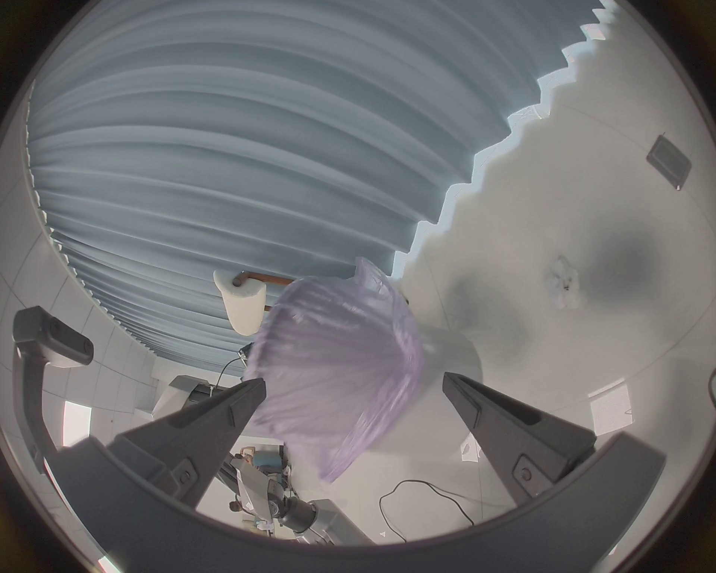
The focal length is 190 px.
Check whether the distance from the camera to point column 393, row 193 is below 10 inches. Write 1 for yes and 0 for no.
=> 0
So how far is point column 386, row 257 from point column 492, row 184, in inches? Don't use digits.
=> twenty-three inches
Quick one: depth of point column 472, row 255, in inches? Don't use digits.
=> twenty-four inches
